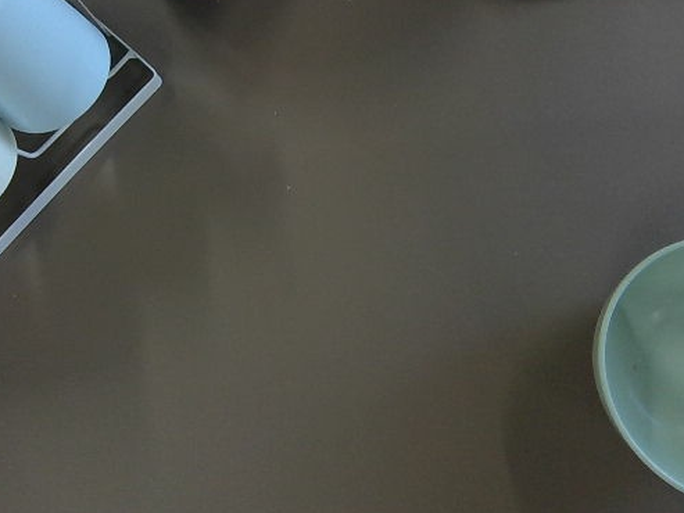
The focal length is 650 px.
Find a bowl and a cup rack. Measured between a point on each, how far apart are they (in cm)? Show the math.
Bowl: pixel (670, 366), depth ~ 36.9 cm
Cup rack: pixel (61, 179), depth ~ 43.4 cm
Gap across the image ~ 38.6 cm
Depth gap = 43.4 - 36.9 = 6.5 cm
Straight-line distance = sqrt(gap across the image**2 + depth gap**2) = sqrt(38.6**2 + 6.5**2) = 39.1 cm
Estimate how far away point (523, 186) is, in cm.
40.2
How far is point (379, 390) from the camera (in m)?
0.387
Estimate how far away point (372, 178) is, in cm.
41.4
